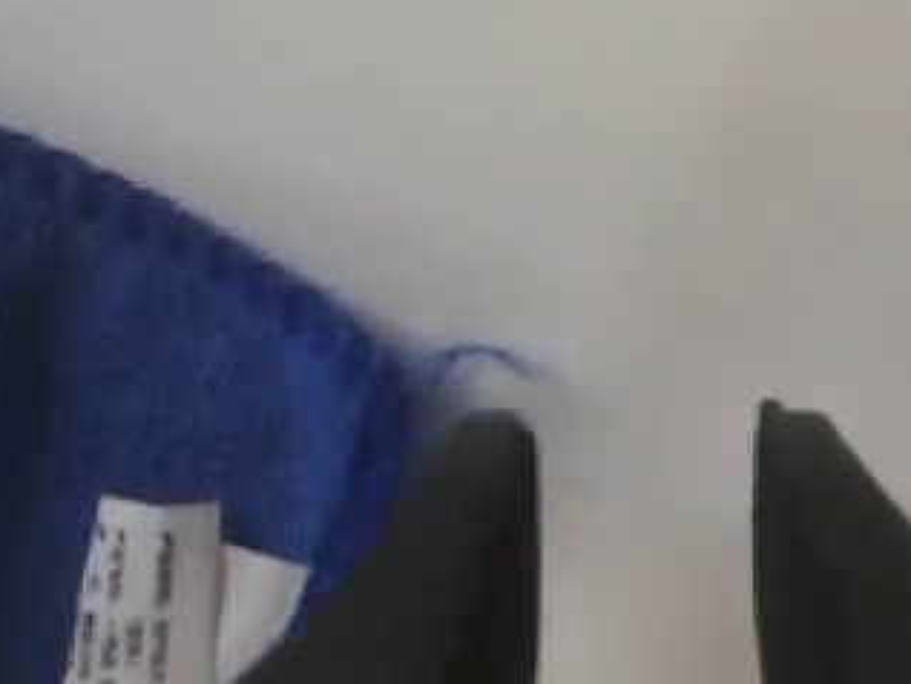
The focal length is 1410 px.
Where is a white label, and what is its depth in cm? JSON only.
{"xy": [142, 659], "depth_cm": 14.5}
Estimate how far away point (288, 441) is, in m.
0.144
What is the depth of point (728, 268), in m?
0.150
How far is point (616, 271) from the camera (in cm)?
15.1
